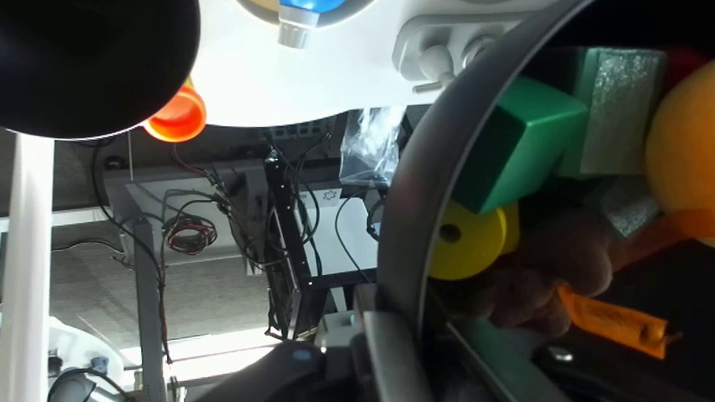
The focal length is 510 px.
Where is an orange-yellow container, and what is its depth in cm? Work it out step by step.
Location: (177, 122)
Opposite edges: (159, 139), (201, 99)
Size in the image = sqrt((201 - 159)**2 + (139 - 99)**2) = 58 px
Actual size ~ 4.8 cm
Depth = focal length * actual size / size in the image = 510 * 4.8 / 58 = 42.2 cm
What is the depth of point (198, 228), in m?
2.19
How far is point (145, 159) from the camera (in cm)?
193.4
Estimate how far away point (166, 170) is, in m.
1.94
